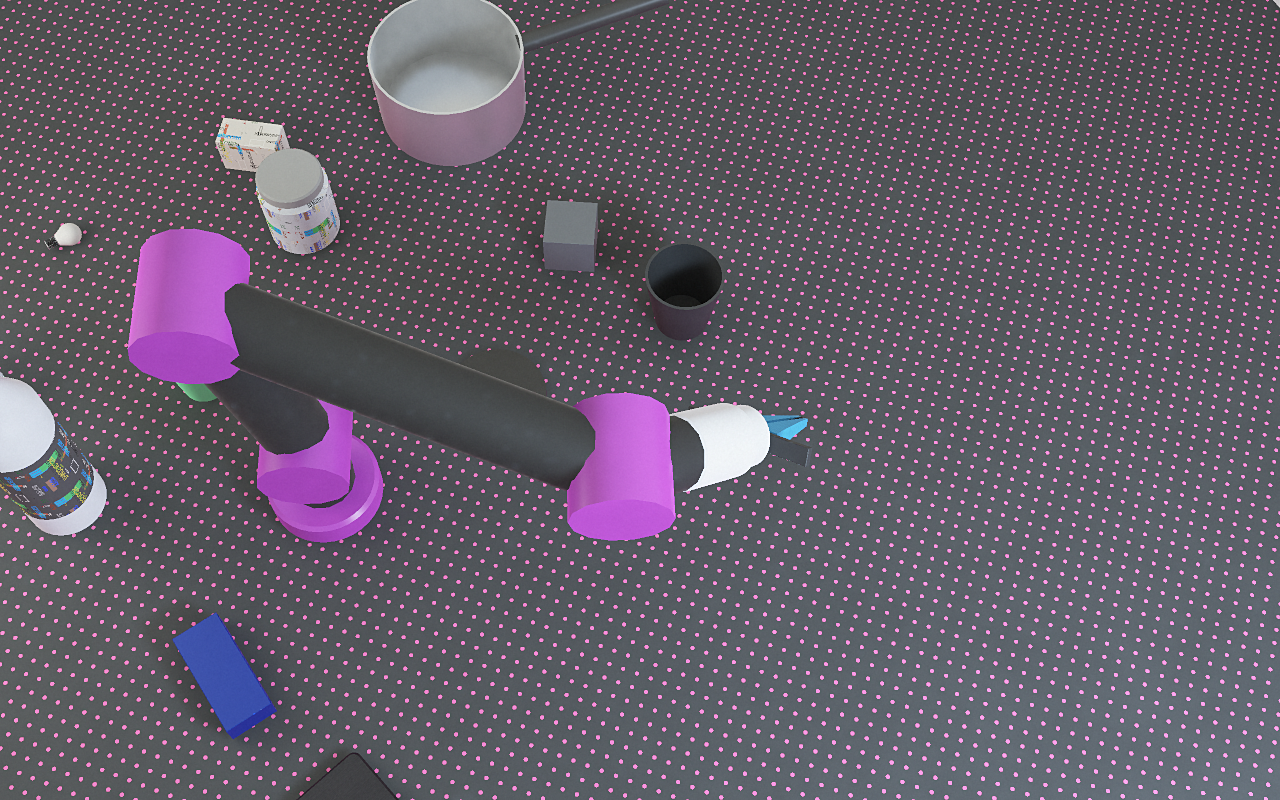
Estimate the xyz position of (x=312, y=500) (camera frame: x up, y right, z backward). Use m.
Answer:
(-0.094, -0.305, -1.351)

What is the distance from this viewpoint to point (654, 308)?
4.899ft

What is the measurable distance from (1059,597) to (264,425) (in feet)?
2.515

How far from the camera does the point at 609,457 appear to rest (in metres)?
1.108

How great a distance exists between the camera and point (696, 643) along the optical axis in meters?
1.382

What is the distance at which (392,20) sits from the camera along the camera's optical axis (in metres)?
1.614

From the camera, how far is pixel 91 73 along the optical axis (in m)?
1.682

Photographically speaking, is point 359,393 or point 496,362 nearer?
point 359,393

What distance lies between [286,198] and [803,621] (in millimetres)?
674

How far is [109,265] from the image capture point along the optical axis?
1.564 m

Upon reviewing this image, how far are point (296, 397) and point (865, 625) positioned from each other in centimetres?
57.5

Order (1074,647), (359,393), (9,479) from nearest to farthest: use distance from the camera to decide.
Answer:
(359,393) → (9,479) → (1074,647)

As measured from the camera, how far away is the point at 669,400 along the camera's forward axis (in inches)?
59.07

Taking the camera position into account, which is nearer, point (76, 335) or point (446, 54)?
point (76, 335)

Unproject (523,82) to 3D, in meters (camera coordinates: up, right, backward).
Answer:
(0.353, -0.130, -1.615)

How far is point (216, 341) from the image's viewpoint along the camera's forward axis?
108.2cm

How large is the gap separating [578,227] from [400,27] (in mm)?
329
